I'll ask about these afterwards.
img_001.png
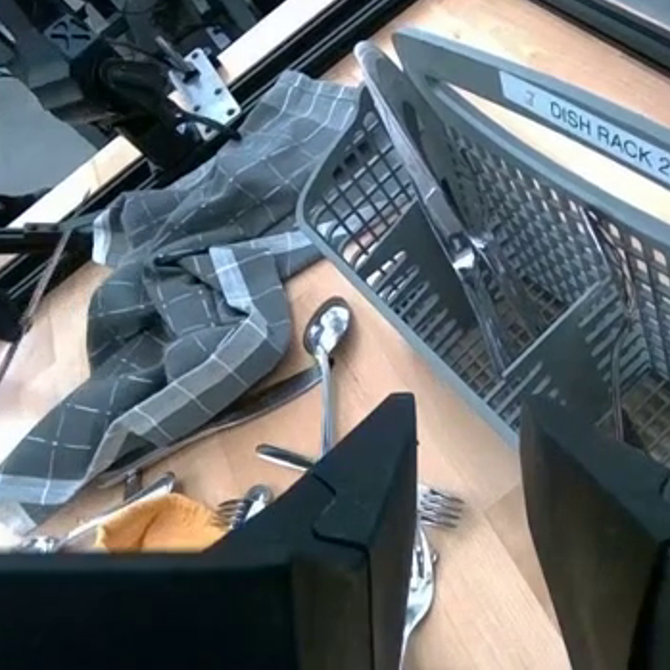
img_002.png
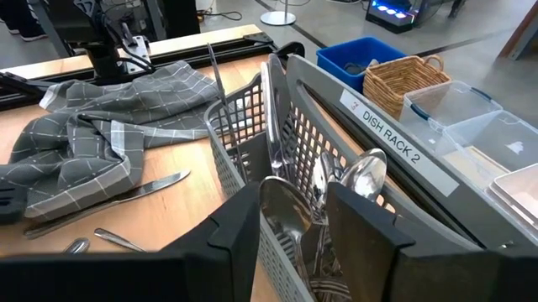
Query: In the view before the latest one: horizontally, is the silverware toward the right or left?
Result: right
